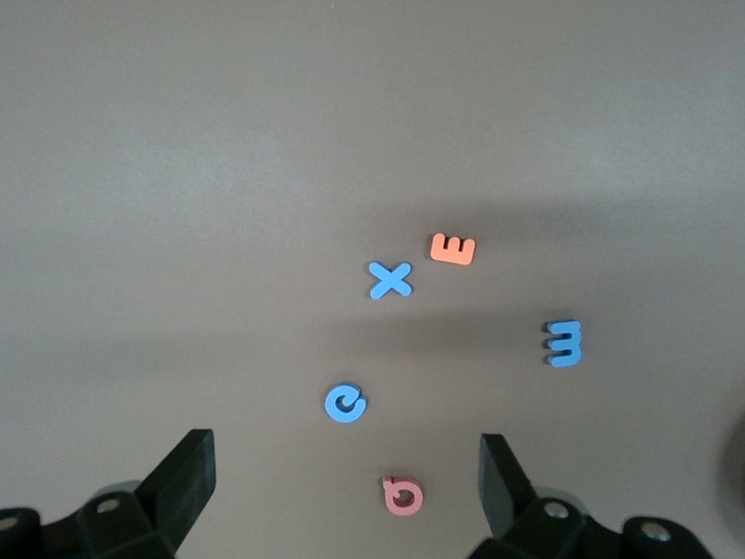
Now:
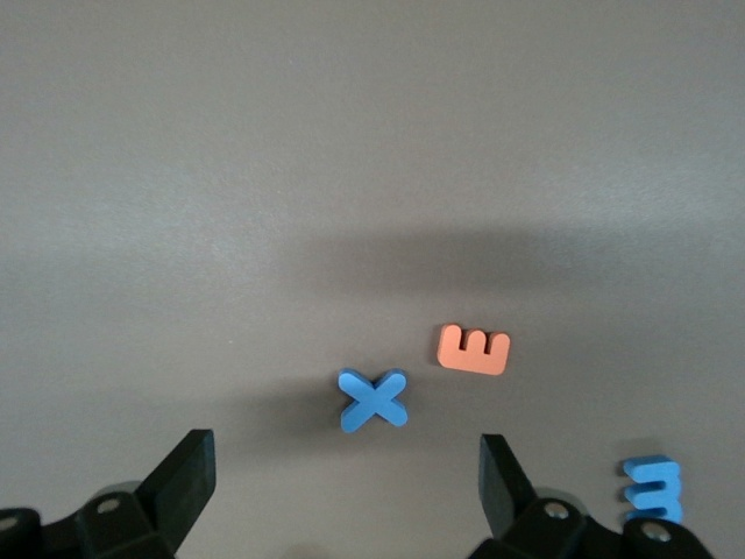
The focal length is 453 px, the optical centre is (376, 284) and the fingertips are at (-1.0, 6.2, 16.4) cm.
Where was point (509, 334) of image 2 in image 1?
[474, 239]
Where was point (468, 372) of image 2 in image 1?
[448, 262]
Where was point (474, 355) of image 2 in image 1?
[452, 252]
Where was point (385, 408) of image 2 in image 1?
[397, 284]
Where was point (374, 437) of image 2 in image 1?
[390, 302]
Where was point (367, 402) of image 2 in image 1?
[387, 280]
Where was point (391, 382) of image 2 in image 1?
[401, 269]
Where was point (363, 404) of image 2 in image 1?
[384, 282]
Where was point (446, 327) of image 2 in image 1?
[435, 235]
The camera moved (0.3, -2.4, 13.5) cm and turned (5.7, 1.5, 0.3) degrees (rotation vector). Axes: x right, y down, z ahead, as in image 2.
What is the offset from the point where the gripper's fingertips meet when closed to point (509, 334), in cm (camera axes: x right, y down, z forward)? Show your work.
Match in image 1: (474, 239)
Lens distortion: small
Without the rotation = (474, 239) rotated by (-5.7, -1.5, -0.3) degrees = (461, 284)
Disparity in y = 284 - 334 = -50 px
Pixels from centre = 284 - 284 = 0 px
Depth = (focal length * move down - pixels from centre * move ahead) / disparity = (453 * (-2.4) - 0 * 13.5) / (-50) = (-1087.2 - 0) / (-50) = -1087.2 / (-50) = 21.7 cm
Right of the camera = (x - centre x) * depth / focal length = (509 - 376) * 21.7 / 453 = 6.4 cm
Down from the camera = (y - centre y) * depth / focal length = (334 - 284) * 21.7 / 453 = 2.4 cm
From the fingertips = (right, down, depth) - fingertips = (6.4, 2.4, 21.7) - (-1.0, 6.2, 16.4) = (7.4, -3.8, 5.3) cm
Between the fingers? no
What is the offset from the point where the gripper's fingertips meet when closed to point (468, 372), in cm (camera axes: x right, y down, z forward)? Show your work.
Match in image 1: (448, 262)
Lens distortion: small
Without the rotation = (448, 262) rotated by (-5.7, -1.5, -0.3) degrees = (436, 307)
Disparity in y = 307 - 372 = -65 px
Pixels from centre = 307 - 284 = 23 px
Depth = (focal length * move down - pixels from centre * move ahead) / disparity = (453 * (-2.4) - 23 * 13.5) / (-65) = (-1087.2 - 310.5) / (-65) = -1397.7 / (-65) = 21.5 cm
Right of the camera = (x - centre x) * depth / focal length = (468 - 376) * 21.5 / 453 = 4.4 cm
Down from the camera = (y - centre y) * depth / focal length = (372 - 284) * 21.5 / 453 = 4.2 cm
From the fingertips = (right, down, depth) - fingertips = (4.4, 4.2, 21.5) - (-1.0, 6.2, 16.4) = (5.4, -2.0, 5.1) cm
Between the fingers? no
